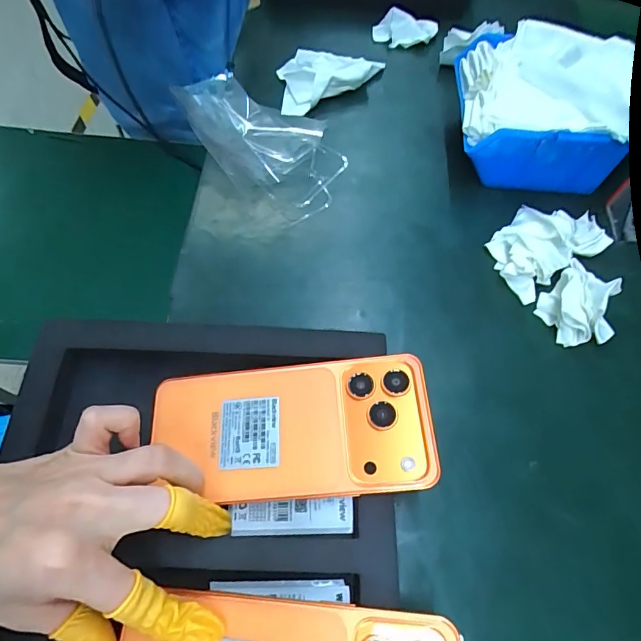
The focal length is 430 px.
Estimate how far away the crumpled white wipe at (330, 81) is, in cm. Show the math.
Opposite edges: (282, 114), (384, 63)
Actual size ≈ 11.4 cm
Size in the image = √((384 - 282)² + (114 - 63)²) = 114 px
Distance = focal length · actual size / size in the image = 430 · 11.4 / 114 = 43.0 cm
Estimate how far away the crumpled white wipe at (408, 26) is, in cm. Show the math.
Opposite edges: (379, 22), (430, 41)
Actual size ≈ 5.7 cm
Size in the image = √((430 - 379)² + (41 - 22)²) = 54 px
Distance = focal length · actual size / size in the image = 430 · 5.7 / 54 = 45.4 cm
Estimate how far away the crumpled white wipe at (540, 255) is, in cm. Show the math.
Opposite edges: (500, 275), (587, 212)
Actual size ≈ 8.4 cm
Size in the image = √((587 - 500)² + (275 - 212)²) = 107 px
Distance = focal length · actual size / size in the image = 430 · 8.4 / 107 = 33.8 cm
